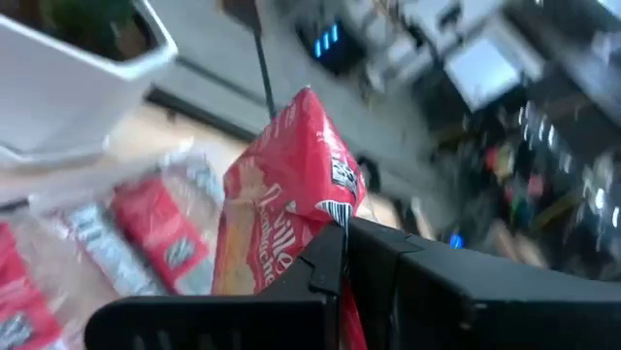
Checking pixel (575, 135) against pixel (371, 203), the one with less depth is pixel (371, 203).
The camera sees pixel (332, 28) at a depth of 146.2 inches.
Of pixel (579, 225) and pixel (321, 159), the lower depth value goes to pixel (321, 159).
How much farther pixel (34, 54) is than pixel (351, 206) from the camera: 3.5 inches.
